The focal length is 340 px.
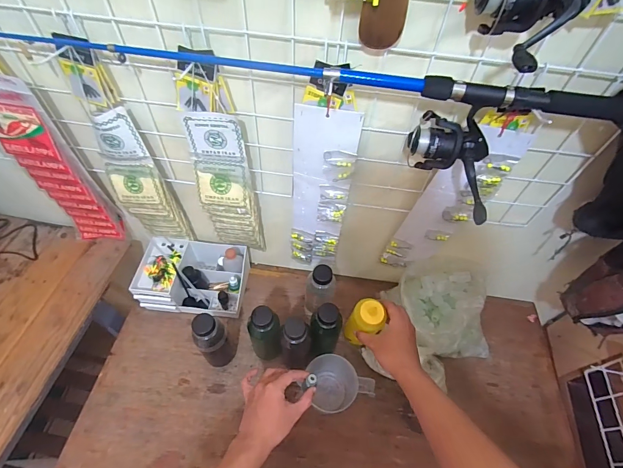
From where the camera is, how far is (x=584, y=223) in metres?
0.528

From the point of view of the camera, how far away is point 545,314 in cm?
87.0

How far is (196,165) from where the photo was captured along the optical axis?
0.574 meters

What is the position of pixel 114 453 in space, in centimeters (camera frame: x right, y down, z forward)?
(-37.3, 41.6, 63.8)

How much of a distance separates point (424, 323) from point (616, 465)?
0.433 m

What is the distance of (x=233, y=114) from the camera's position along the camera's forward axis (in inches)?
20.35

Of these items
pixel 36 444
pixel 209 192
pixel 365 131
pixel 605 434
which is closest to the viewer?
pixel 365 131

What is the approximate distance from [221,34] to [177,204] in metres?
0.375

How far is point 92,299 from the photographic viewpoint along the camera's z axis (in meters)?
0.730

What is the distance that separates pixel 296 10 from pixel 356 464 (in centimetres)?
76.0

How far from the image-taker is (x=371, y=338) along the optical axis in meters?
0.588

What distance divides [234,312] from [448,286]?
502 millimetres

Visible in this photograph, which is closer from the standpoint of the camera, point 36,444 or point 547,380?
point 547,380

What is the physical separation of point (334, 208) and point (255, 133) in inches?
7.44

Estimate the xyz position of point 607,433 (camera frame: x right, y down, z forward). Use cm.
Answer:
(59.4, 40.0, 67.4)

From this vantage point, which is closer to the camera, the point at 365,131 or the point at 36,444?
the point at 365,131

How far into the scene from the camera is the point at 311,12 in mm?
401

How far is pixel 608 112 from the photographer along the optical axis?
37.9 cm

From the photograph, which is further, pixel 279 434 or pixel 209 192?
pixel 209 192

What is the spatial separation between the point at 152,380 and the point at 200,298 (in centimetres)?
19.4

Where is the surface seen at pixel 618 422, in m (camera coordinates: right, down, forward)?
(0.596, 0.366, 0.653)

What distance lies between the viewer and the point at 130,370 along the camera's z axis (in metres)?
0.724

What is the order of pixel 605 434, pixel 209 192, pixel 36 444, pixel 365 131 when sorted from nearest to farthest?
1. pixel 365 131
2. pixel 209 192
3. pixel 605 434
4. pixel 36 444
